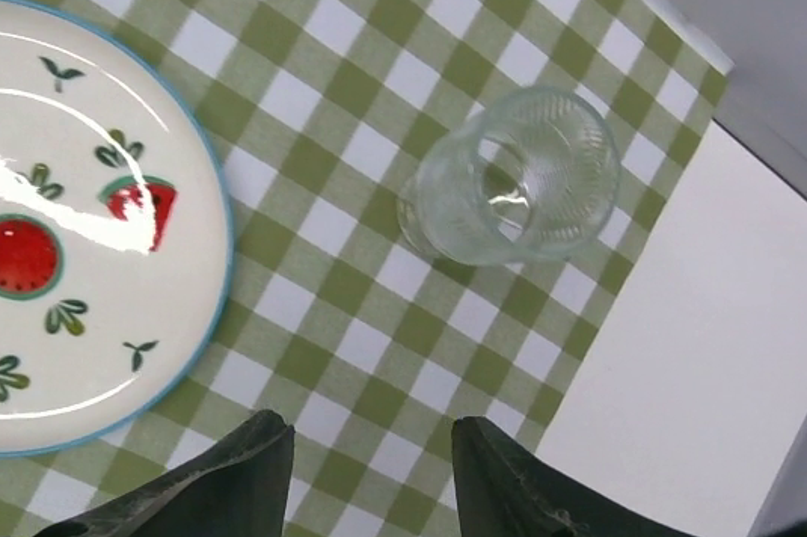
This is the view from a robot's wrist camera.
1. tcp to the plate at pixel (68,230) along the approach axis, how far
14.3cm
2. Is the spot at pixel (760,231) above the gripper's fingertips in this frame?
yes
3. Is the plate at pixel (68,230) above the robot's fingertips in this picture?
yes
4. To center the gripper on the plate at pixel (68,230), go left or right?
left
